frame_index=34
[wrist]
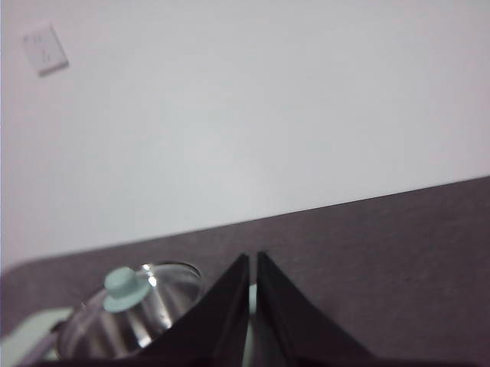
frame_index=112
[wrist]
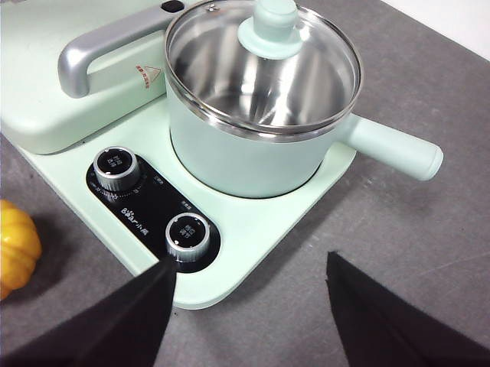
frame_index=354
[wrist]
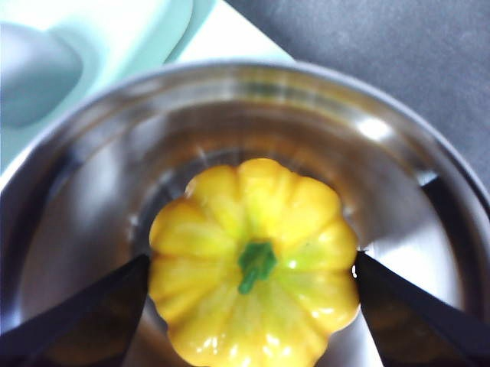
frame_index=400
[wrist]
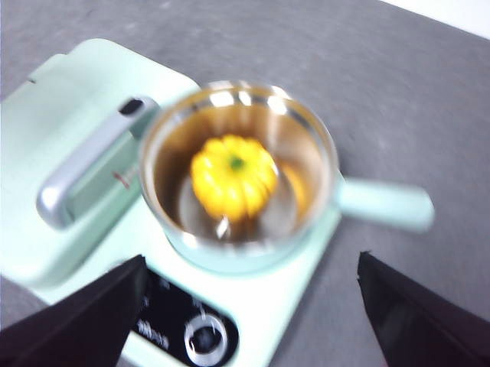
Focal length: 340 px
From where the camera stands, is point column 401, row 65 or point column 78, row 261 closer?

point column 78, row 261

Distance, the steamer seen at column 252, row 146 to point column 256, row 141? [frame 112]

6 millimeters

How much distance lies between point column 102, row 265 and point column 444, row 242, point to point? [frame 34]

730 millimeters

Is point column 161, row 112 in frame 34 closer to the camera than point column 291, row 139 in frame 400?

no

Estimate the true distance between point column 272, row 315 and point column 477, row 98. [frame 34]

733 millimeters

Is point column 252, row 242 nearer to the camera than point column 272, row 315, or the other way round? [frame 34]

point column 272, row 315

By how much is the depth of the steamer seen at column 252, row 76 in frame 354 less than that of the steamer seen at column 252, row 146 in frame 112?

145 millimeters

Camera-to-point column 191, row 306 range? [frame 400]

292 millimeters

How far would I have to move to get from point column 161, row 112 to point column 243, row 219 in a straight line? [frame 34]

313 millimeters

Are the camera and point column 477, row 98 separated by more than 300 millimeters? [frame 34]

yes

